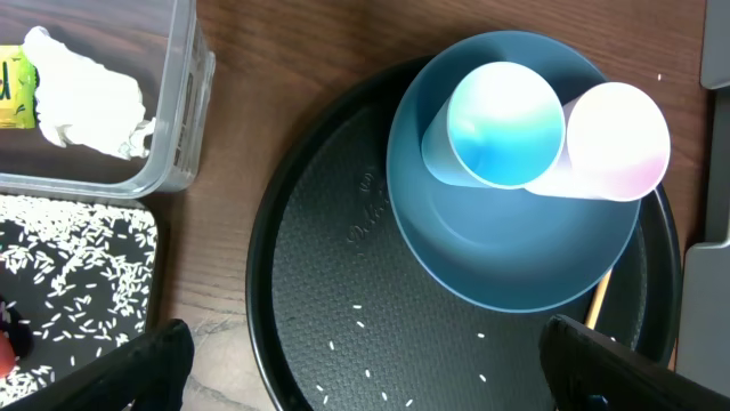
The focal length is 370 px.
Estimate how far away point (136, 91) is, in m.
0.241
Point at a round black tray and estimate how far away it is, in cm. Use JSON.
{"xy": [333, 263], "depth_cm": 28.2}
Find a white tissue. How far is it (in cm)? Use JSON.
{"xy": [89, 109], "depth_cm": 23.3}
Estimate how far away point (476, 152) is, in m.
0.278
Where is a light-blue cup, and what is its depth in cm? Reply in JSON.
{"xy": [495, 131], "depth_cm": 26.7}
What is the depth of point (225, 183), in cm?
27.5
